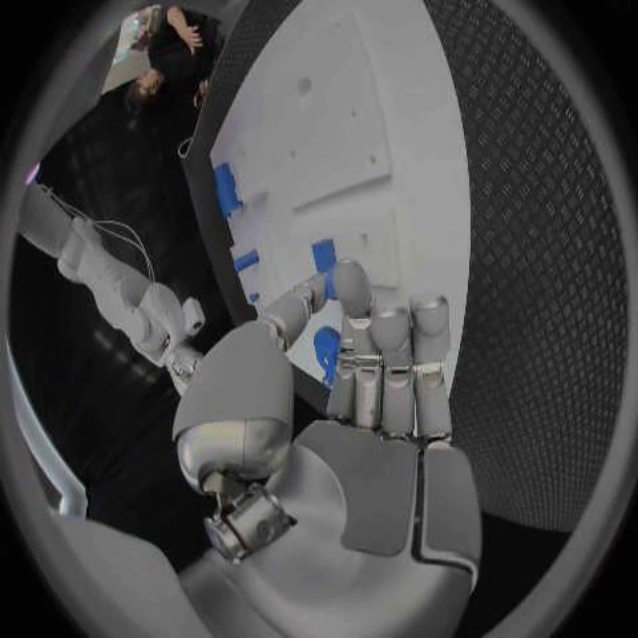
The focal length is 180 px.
Please tell me the depth of the point at (328, 218) as seen from the camera. Give it in cm. A rough figure will do.
Answer: Around 15 centimeters.
Please tell me the depth of the point at (306, 219) as seen from the camera. Give it in cm. A rough figure will do.
Answer: Around 17 centimeters.
Please tell me the depth of the peg at (324, 251) as seen from the camera. Give it in cm. A rough figure will do.
Answer: Around 15 centimeters.
Please tell me the depth of the point at (398, 227) as seen from the camera. Give it in cm. A rough figure will do.
Answer: Around 12 centimeters.
Please tell me the depth of the point at (408, 196) as seen from the camera. Give it in cm. A rough figure will do.
Answer: Around 10 centimeters.
